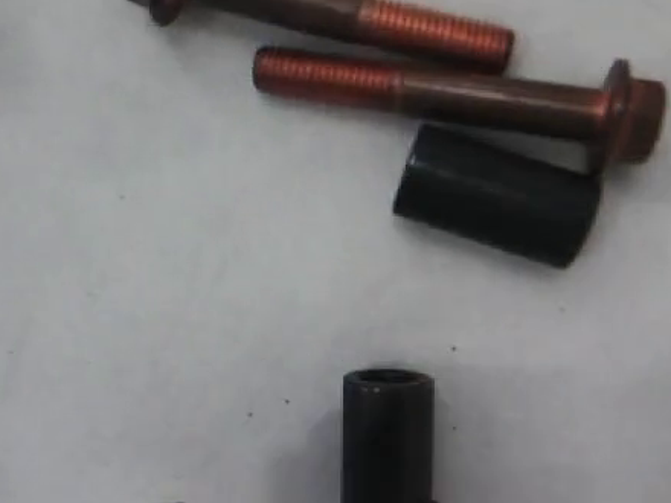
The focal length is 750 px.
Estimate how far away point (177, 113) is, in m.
0.15
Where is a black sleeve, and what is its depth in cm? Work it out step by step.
Pixel: (496, 195)
Endpoints: (404, 166), (591, 227)
Span in pixels = sqrt((591 - 404)**2 + (227 - 166)**2) = 197 px
Actual span ~ 3.4 cm
Depth = focal length * actual span / span in pixels = 750 * 3.4 / 197 = 12.9 cm
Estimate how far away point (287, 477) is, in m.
0.16
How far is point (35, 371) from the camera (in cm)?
16.4
